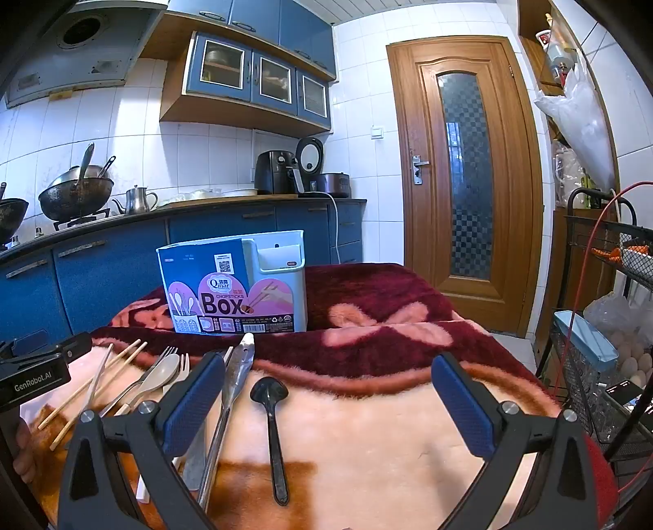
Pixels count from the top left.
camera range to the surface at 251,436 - 13.8 cm
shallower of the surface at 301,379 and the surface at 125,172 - the surface at 301,379
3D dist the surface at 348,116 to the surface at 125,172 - 141.8 cm
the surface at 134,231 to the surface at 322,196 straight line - 98.8 cm
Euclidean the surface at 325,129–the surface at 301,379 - 173.6 cm
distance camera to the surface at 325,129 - 150.3 cm
